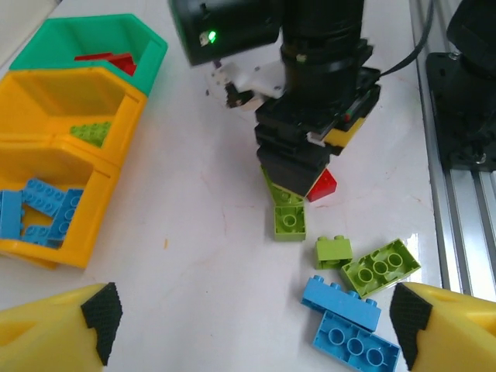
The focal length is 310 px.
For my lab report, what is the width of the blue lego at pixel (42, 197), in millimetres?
I'd estimate 32mm.
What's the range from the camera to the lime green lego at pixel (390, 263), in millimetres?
Its depth is about 279mm.
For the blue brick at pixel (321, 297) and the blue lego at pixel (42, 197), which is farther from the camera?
The blue lego is more distant.
